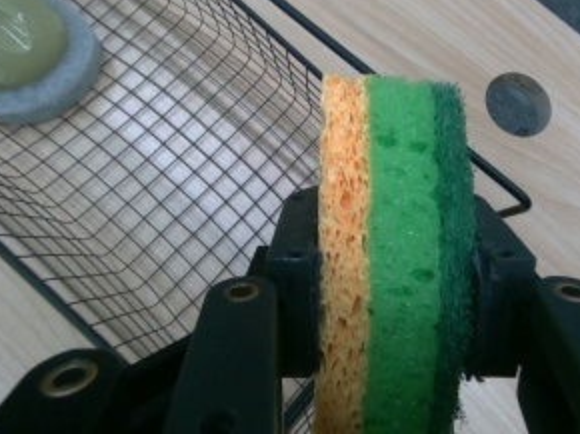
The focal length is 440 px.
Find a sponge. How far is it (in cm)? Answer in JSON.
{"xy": [397, 227], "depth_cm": 7.6}
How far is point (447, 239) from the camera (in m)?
0.08
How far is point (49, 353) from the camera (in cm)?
22.7
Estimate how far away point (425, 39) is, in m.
0.31
